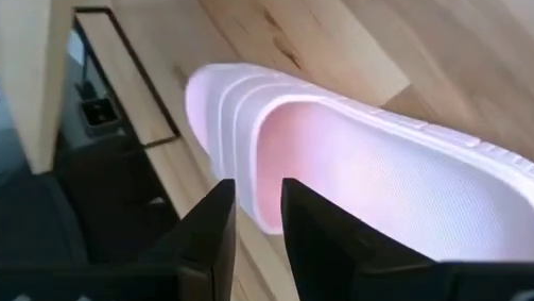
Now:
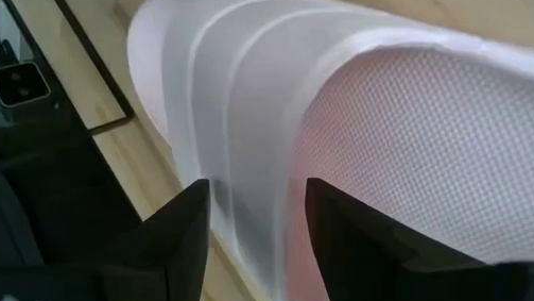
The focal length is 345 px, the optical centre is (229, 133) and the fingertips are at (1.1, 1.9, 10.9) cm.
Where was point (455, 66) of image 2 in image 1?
[326, 111]
